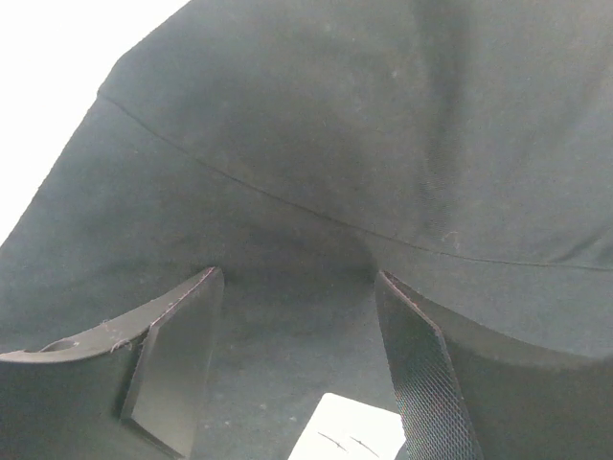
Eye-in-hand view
distance from camera to point x=520, y=39 (meters): 0.129
point x=21, y=125 depth from viewpoint (meters): 0.132
point x=177, y=188 depth from viewpoint (meters): 0.142
point x=314, y=258 z-depth (meters): 0.153
true distance point x=109, y=378 to point x=362, y=266 (meters): 0.107
farther object (point x=93, y=238 | point x=109, y=378): point x=93, y=238
